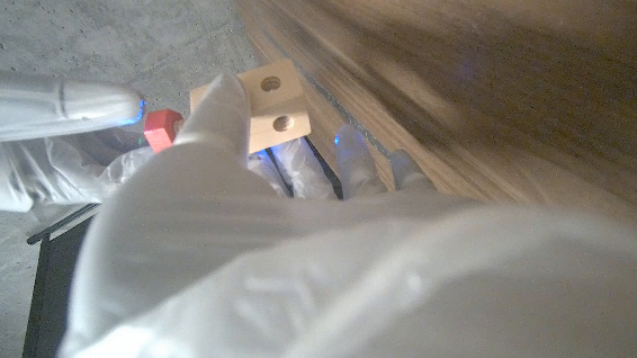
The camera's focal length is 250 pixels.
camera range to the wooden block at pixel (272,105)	5 inches
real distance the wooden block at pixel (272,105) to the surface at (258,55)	26 inches
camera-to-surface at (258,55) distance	28 inches
